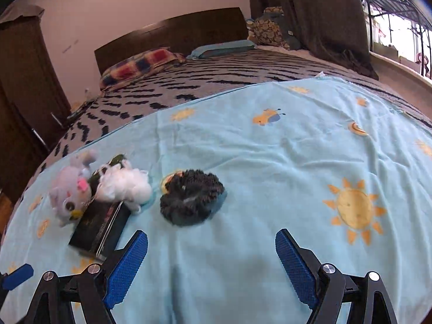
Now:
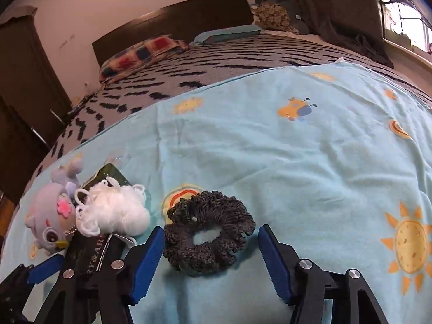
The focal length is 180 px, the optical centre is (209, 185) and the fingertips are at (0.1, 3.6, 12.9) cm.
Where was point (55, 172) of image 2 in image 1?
[73, 159]
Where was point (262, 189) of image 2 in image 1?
[232, 169]
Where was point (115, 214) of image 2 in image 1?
[127, 185]
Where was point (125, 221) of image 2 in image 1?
[133, 190]
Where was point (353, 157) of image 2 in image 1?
[307, 149]
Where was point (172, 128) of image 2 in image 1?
[170, 131]
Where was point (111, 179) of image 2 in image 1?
[124, 163]
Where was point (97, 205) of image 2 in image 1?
[114, 178]
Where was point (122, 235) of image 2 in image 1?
[130, 202]
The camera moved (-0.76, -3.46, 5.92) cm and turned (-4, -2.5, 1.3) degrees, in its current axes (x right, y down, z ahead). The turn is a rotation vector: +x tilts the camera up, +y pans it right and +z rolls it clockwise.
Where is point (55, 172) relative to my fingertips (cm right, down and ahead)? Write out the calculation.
Match in image 1: (73, 159)
Lens distortion: too large to triangulate
Depth ≈ 16.0 cm
Right of the camera ≈ -18.9 cm
Down from the camera ≈ -1.5 cm
Offset = (right, down, depth) − fingertips = (-18.9, -1.5, 16.0) − (0.1, 3.6, 12.9) = (-19.0, -5.1, 3.1) cm
Would the fingertips close on that exact spot? no
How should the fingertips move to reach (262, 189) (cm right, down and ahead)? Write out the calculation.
Match in image 1: (232, 169)
Lens distortion: small
Corrected for the turn = (232, 169) rotated by (4, 2.5, -1.3) degrees = (240, 155)
Shift in y = 155 − 189 = -34 px
Pixels from centre = 155 − 185 = -30 px
Depth = (focal length × move down − pixels from centre × move ahead) / shift = (180 × (-3.46) − (-30) × 5.92) / (-34) = (-622.8 − (-177.6)) / (-34) = -445.2 / (-34) = 13.1 cm
Right of the camera = (x − centre x) × depth / focal length = (262 − 209) × 13.1 / 180 = 3.9 cm
Down from the camera = (y − centre y) × depth / focal length = (189 − 185) × 13.1 / 180 = 0.3 cm
Offset = (right, down, depth) − fingertips = (3.9, 0.3, 13.1) − (0.1, 3.6, 12.9) = (3.8, -3.3, 0.2) cm
Would the fingertips close on that exact spot? no
